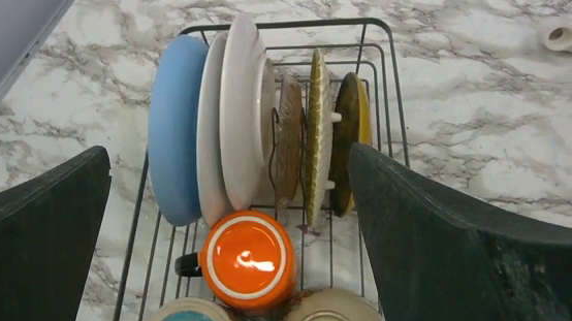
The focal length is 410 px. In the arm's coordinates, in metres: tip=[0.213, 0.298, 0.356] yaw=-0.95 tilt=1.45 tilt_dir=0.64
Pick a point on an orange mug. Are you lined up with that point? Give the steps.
Orange mug: at (247, 259)
Where the gripper would land, going straight down: (289, 274)
Offset right in the image ≈ -0.036 m
Offset up in the image ≈ 0.013 m
Image right, in the arm's axes = (cos(yaw), sin(yaw)) = (cos(-0.95), sin(-0.95)) = (0.582, -0.813)
Image up, in the arm's axes = (-sin(yaw), cos(yaw)) = (0.813, 0.582)
Move = offset right * image right + offset up * image up = -0.036 * (0.582, -0.813) + 0.013 * (0.813, 0.582) = (-0.010, 0.037) m
Target = tip + move = (0.213, 0.298) + (-0.010, 0.037) = (0.203, 0.335) m
Length of the move = sqrt((-0.010)^2 + 0.037^2) = 0.038 m
Lined up (within 0.02 m)? 0.038 >= 0.02, so no
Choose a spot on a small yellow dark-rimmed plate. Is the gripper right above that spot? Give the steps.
Small yellow dark-rimmed plate: at (354, 124)
Where the gripper would land, going straight down: (289, 274)
Offset right in the image ≈ 0.070 m
Offset up in the image ≈ 0.117 m
Image right, in the arm's axes = (cos(yaw), sin(yaw)) = (cos(-0.95), sin(-0.95)) = (0.582, -0.813)
Image up, in the arm's axes = (-sin(yaw), cos(yaw)) = (0.813, 0.582)
Move = offset right * image right + offset up * image up = 0.070 * (0.582, -0.813) + 0.117 * (0.813, 0.582) = (0.136, 0.011) m
Target = tip + move = (0.213, 0.298) + (0.136, 0.011) = (0.349, 0.309) m
Length of the move = sqrt(0.136^2 + 0.011^2) = 0.136 m
Lined up (within 0.02 m)? 0.136 >= 0.02, so no
